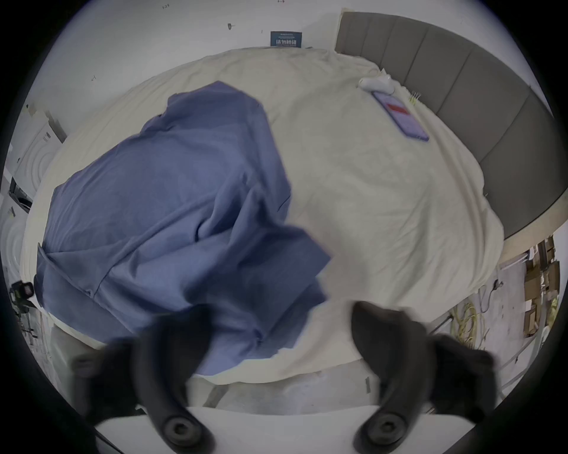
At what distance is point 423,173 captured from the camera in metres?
0.19

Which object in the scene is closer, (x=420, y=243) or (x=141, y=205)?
(x=420, y=243)

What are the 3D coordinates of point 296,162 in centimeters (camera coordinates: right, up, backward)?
(1.4, 7.5, -18.4)

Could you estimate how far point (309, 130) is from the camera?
0.21 m

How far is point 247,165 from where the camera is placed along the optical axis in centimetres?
17.2

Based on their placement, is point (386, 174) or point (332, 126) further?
point (332, 126)

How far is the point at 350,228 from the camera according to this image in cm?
15.8

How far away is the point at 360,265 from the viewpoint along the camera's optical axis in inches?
5.73

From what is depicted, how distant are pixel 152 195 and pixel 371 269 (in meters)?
0.33

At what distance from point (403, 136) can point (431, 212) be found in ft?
0.52

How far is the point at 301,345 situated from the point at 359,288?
74mm

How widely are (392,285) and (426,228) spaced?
0.09 meters

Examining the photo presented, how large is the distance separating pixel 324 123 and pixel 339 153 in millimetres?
66

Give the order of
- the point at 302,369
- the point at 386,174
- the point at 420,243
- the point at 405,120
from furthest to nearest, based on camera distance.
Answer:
the point at 405,120 → the point at 386,174 → the point at 420,243 → the point at 302,369

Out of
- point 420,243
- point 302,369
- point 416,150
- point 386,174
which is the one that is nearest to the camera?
point 302,369

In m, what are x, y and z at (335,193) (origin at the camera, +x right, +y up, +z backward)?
(0.055, 0.036, -0.172)

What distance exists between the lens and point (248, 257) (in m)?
0.18

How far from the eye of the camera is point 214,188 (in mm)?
211

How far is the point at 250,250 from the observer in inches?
7.07

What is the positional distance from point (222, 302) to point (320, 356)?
11.0 centimetres

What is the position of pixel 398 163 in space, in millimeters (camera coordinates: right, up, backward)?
(165, 92, -196)

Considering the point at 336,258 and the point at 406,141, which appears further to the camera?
the point at 406,141

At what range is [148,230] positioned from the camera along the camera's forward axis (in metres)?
0.20
